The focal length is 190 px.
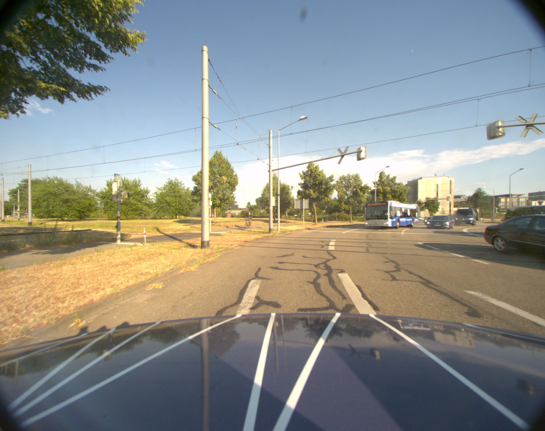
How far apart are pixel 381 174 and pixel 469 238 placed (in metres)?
29.8

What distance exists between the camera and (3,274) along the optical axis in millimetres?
5389

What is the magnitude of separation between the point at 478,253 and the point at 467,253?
415 mm

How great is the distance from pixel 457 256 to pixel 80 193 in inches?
2168

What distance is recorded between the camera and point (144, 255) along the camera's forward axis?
753 centimetres

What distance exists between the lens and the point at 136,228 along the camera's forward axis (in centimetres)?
2379

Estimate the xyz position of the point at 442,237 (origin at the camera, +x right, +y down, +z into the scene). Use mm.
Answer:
(11816, 1383, 13352)

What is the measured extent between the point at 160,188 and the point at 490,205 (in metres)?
94.2

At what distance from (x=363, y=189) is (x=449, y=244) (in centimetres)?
2264

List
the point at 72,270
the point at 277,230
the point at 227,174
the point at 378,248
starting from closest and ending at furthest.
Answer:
the point at 72,270 < the point at 378,248 < the point at 277,230 < the point at 227,174

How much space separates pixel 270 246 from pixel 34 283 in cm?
799

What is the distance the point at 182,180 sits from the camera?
47.3 meters

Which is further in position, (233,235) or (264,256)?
(233,235)

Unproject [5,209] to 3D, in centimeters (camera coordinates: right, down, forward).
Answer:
(-5363, -170, 3826)

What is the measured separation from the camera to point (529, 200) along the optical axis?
29394 millimetres

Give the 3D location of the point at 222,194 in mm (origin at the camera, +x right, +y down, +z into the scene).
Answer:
(-6386, -2868, 23846)

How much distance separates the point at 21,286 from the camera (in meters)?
4.44

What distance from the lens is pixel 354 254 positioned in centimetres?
797

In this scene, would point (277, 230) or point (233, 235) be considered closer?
point (233, 235)

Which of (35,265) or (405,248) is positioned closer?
(35,265)

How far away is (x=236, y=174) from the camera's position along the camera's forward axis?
25.2 meters

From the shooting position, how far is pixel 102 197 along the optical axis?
3954 cm

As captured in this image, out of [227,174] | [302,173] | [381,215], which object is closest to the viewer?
[381,215]
